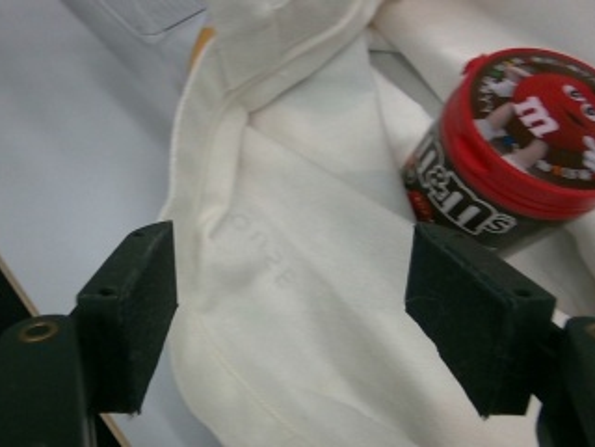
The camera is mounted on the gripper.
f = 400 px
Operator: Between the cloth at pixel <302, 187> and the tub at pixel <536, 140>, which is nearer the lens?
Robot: The tub.
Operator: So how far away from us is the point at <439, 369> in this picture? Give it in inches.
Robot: 5.6 inches.
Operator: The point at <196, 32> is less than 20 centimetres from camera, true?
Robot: No.
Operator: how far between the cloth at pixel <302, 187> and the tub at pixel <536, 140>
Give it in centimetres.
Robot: 8.3 centimetres.
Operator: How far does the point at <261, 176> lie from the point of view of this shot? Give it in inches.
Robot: 7.0 inches.
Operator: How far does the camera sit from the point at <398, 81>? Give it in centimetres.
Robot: 23.8 centimetres.
